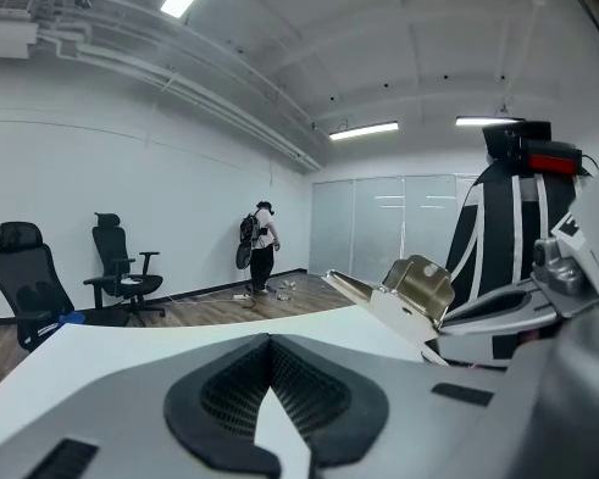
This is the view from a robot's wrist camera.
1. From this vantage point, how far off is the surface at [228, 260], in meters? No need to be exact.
Roughly 2.86m.
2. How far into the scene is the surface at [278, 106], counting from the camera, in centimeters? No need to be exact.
The depth is 297cm.
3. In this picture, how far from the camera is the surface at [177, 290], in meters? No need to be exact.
Roughly 2.11m from the viewpoint.
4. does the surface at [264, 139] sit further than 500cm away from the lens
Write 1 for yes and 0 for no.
0
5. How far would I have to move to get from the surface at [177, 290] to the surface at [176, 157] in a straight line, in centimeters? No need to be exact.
Best guess: 184cm.
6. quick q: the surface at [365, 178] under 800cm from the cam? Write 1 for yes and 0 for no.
1
